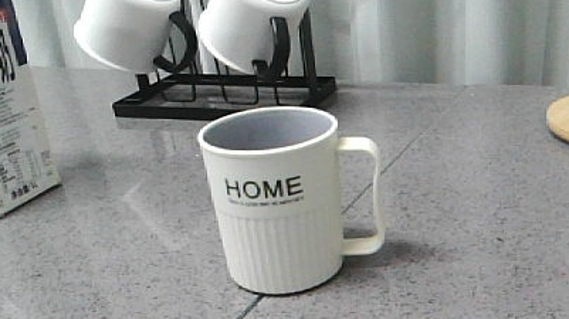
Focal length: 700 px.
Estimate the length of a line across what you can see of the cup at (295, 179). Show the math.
Physical span ≈ 11.6 cm
Edge pixels: (279, 107), (320, 284)
Span in the image = √((320 − 279)² + (284 − 107)²) = 182 px
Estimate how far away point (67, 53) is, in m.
1.035
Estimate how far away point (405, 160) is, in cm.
60.9
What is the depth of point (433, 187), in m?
0.556
